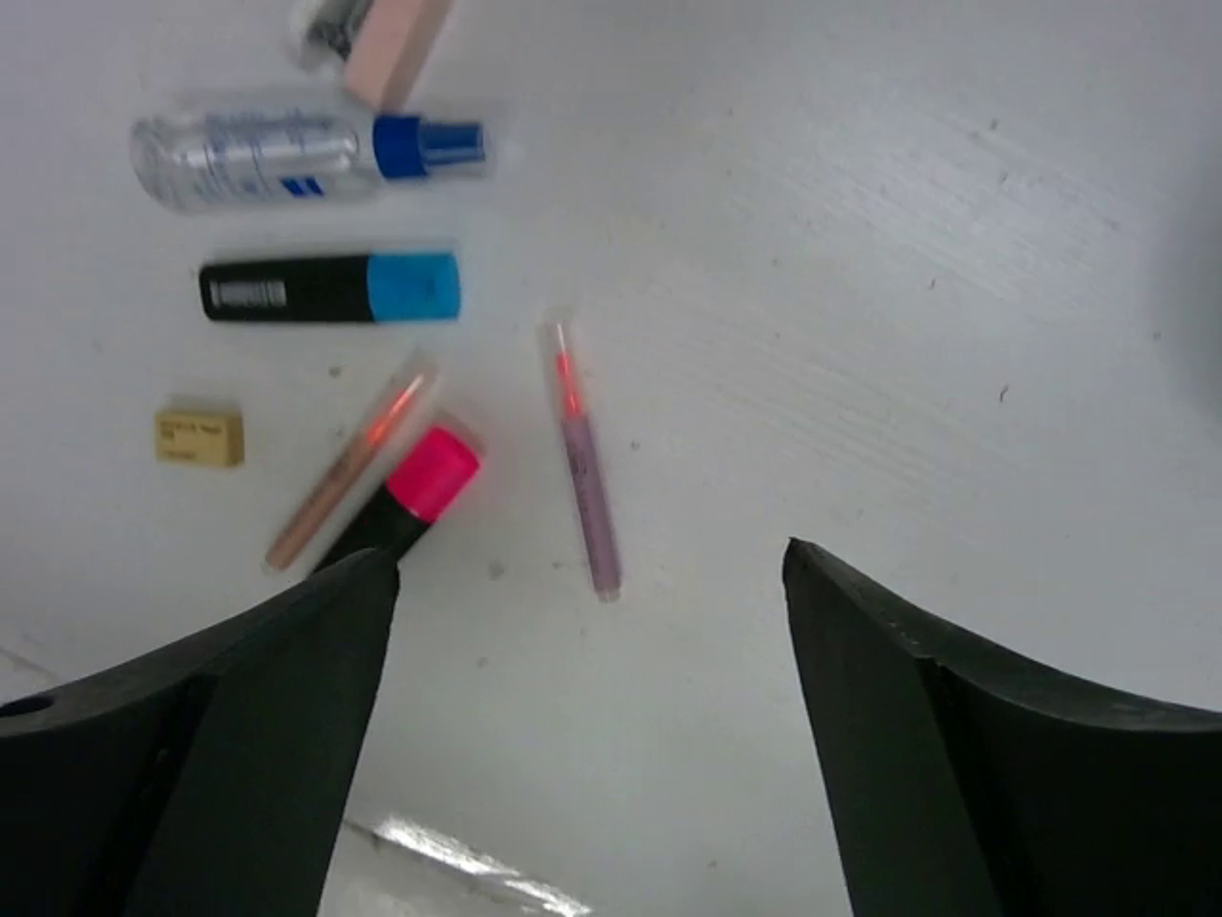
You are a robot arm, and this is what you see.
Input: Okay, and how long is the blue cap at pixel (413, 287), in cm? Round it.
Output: The actual length of the blue cap at pixel (413, 287) is close to 3 cm.
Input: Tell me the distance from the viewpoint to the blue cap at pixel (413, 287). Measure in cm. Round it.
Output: The blue cap at pixel (413, 287) has a depth from the camera of 29 cm.
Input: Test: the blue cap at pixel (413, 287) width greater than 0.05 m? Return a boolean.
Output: False
